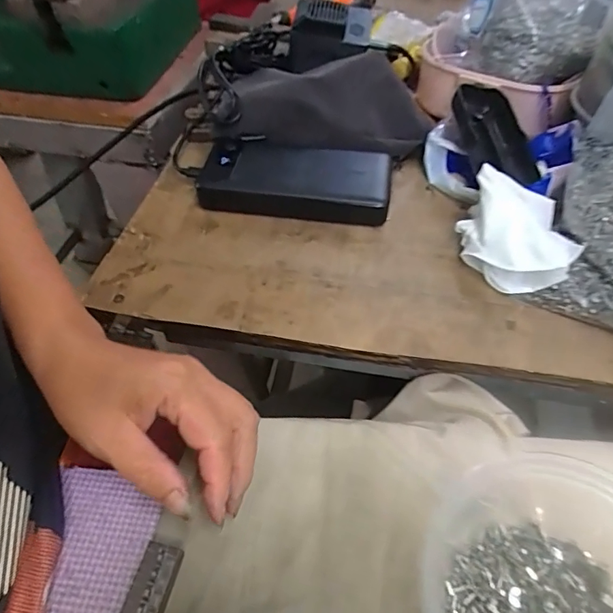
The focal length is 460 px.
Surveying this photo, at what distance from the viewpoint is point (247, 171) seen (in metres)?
0.383

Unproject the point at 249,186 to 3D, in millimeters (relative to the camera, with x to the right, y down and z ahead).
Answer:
(-46, -96, 373)

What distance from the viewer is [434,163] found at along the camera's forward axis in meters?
0.409

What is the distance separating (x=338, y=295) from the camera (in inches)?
12.90

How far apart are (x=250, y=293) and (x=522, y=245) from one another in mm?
185

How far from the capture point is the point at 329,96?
41.2 cm

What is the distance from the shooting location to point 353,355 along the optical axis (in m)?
0.304

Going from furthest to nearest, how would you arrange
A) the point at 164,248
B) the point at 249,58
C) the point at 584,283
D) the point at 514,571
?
the point at 249,58, the point at 164,248, the point at 584,283, the point at 514,571

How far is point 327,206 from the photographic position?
367mm

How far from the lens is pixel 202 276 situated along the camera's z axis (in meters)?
0.343

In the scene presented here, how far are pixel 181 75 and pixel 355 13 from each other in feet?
1.049

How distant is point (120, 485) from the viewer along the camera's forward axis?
0.272 metres

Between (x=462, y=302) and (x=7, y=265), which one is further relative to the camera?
(x=462, y=302)

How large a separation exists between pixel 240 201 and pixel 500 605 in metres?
0.316

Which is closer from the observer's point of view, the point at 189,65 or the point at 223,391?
the point at 223,391

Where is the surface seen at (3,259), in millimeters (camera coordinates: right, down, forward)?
(-178, -28, 272)

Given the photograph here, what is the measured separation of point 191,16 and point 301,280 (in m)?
0.525

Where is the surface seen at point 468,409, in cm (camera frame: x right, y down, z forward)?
(11.1, 7.0, 31.5)

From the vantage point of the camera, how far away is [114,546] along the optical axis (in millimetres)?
252

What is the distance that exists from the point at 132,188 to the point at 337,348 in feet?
1.640

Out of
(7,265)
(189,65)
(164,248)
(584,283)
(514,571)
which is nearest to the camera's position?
(514,571)

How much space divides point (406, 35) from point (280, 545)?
1.826 feet

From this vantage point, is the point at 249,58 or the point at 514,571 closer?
the point at 514,571
